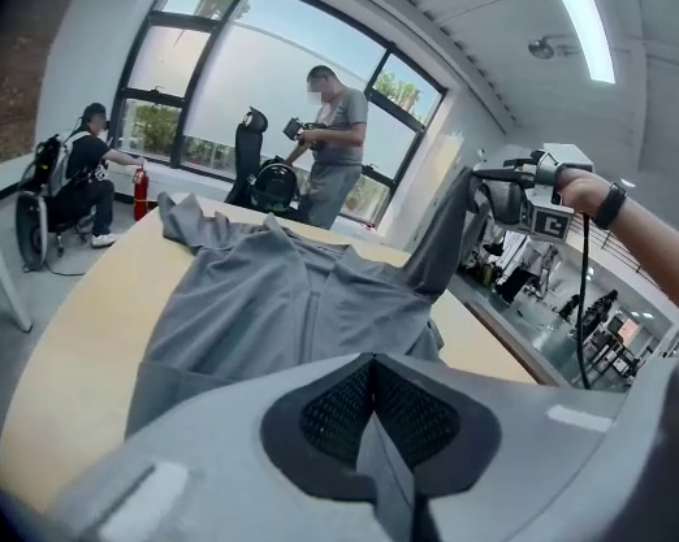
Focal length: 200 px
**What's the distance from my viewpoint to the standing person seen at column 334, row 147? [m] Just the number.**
1.17

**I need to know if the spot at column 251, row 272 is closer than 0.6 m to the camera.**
Yes.

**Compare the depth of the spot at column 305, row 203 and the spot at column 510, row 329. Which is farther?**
spot at column 510, row 329

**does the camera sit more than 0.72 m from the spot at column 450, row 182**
Yes.

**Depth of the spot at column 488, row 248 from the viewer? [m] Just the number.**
2.75

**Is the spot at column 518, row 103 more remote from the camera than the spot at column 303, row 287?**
Yes.

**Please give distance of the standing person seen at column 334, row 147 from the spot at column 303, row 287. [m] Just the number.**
1.17

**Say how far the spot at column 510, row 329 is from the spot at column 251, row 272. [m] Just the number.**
2.88

